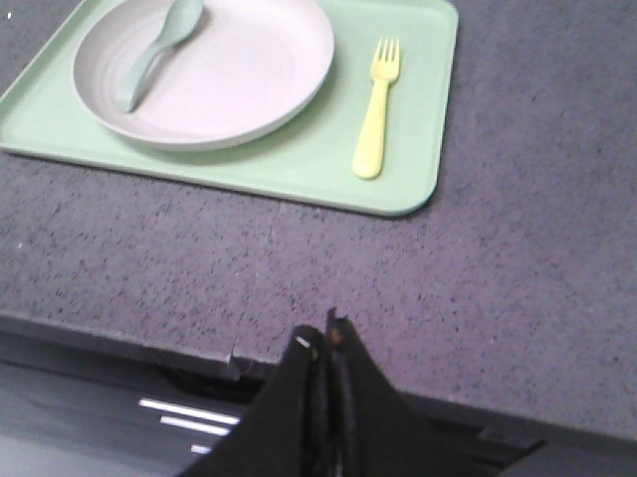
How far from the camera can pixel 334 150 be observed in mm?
397

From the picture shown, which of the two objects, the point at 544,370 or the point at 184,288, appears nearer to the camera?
the point at 544,370

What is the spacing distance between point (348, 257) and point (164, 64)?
0.268 meters

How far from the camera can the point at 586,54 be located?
45.4 centimetres

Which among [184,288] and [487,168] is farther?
[487,168]

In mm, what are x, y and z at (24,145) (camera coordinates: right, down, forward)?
(-239, -67, 407)

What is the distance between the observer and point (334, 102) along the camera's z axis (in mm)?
428

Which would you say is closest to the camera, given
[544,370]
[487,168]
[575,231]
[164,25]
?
[544,370]

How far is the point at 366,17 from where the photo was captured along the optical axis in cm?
49.3

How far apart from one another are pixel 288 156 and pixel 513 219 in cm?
17.7

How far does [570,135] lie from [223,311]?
1.005ft

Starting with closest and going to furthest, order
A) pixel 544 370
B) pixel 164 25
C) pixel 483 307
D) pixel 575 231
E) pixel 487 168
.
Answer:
pixel 544 370, pixel 483 307, pixel 575 231, pixel 487 168, pixel 164 25

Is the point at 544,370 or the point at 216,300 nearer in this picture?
the point at 544,370

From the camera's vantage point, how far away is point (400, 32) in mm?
479

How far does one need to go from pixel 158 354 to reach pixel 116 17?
0.327 meters

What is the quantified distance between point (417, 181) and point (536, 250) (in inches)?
3.83

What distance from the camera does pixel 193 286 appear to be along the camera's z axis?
0.335 metres

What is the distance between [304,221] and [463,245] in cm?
11.5

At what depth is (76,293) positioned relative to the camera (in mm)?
335

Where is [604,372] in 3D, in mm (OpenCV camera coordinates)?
(171, 86, 293)

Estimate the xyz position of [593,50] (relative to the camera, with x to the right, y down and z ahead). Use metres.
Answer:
(0.257, -0.164, 0.457)

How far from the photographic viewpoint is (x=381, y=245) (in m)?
0.347

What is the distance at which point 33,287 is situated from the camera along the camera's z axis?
33.8 centimetres
